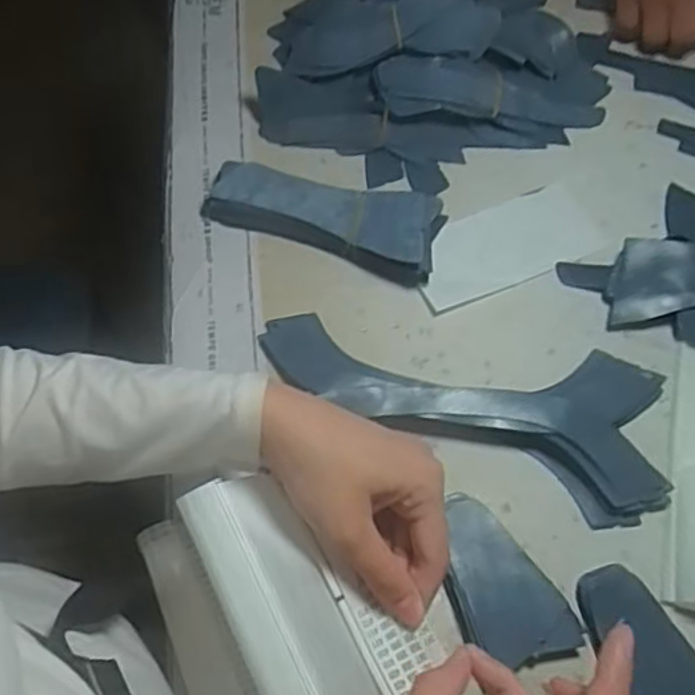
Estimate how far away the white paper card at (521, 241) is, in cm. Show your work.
Edges: (421, 291), (597, 227)
True span ≈ 14.0 cm
Apparent span = √((597 - 421)² + (291 - 227)²) = 187 px
Focal length ≈ 750 px
Distance = focal length · true span / apparent span = 750 · 14.0 / 187 = 56.1 cm
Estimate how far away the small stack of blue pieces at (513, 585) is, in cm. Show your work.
Edges: (447, 502), (579, 654)
True span ≈ 12.0 cm
Apparent span = √((579 - 447)² + (654 - 502)²) = 201 px
Distance = focal length · true span / apparent span = 750 · 12.0 / 201 = 44.8 cm
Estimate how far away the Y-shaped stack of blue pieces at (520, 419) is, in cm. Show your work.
Edges: (269, 321), (664, 508)
True span ≈ 28.8 cm
Apparent span = √((664 - 269)² + (508 - 321)²) = 437 px
Distance = focal length · true span / apparent span = 750 · 28.8 / 437 = 49.4 cm
